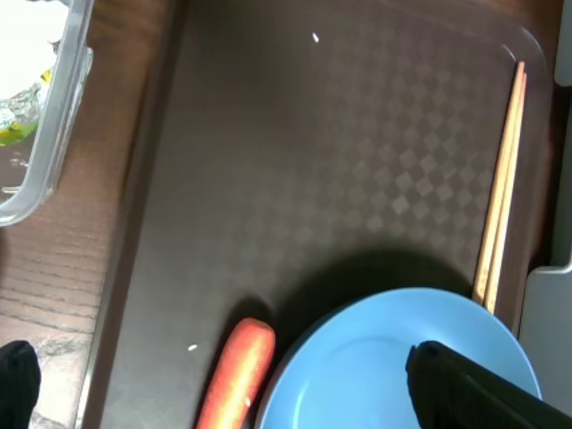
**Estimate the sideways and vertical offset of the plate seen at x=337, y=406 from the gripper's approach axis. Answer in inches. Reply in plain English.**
It's 3.1 inches right and 7.1 inches down.

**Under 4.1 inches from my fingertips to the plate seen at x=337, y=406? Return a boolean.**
False

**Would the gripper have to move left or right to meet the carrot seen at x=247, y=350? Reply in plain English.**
I'd say right.

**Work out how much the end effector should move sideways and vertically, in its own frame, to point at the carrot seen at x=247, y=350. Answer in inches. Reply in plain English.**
Shift 0.5 inches right and 4.7 inches down.

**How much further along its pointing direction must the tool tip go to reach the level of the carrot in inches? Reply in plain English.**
Around 5.1 inches forward.

